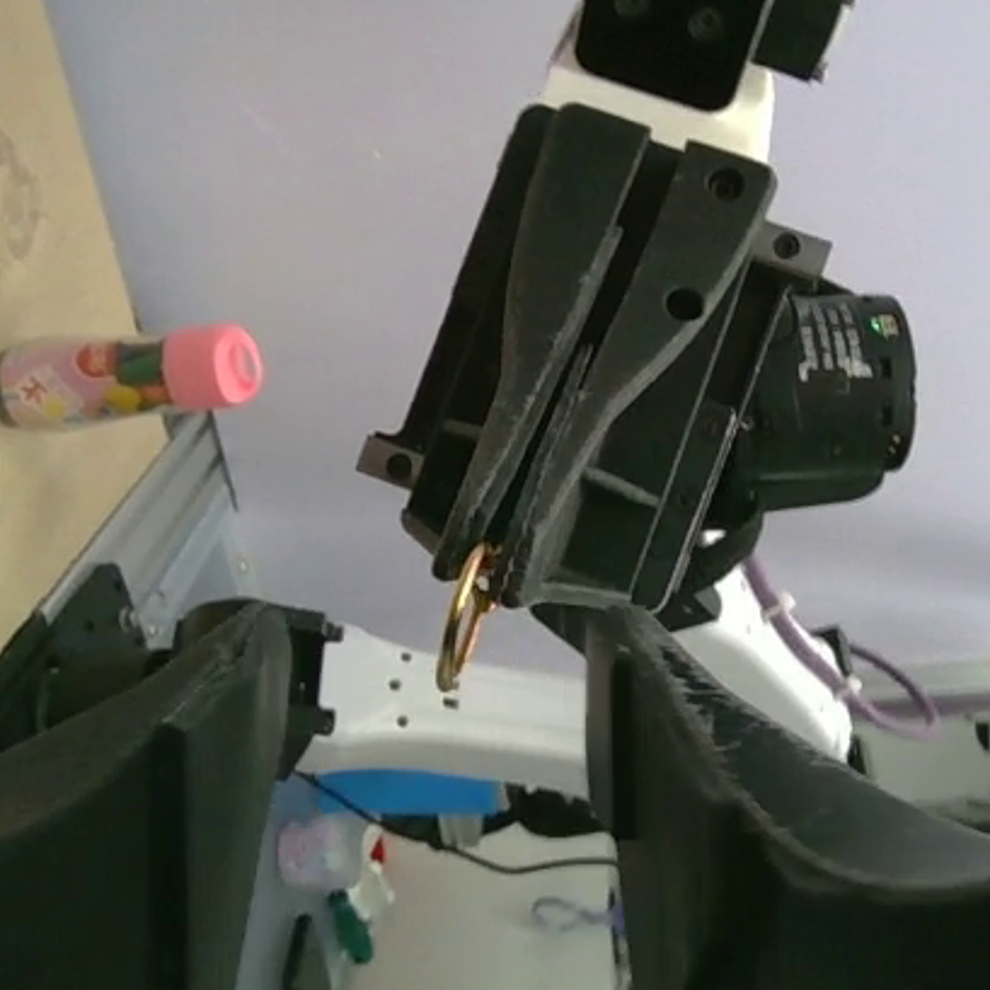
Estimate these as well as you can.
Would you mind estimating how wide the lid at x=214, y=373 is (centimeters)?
Close to 4.7 centimeters.
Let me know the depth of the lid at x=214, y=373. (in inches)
I'd say 20.1 inches.
